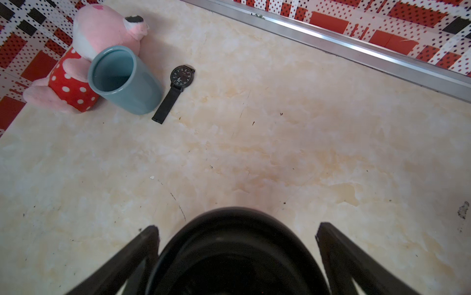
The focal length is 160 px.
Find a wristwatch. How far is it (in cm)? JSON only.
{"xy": [182, 75], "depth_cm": 30.2}
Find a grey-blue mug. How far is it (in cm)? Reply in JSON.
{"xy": [113, 65], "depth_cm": 25.8}
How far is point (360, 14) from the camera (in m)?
0.285
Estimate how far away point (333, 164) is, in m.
0.246
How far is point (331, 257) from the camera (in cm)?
8.8
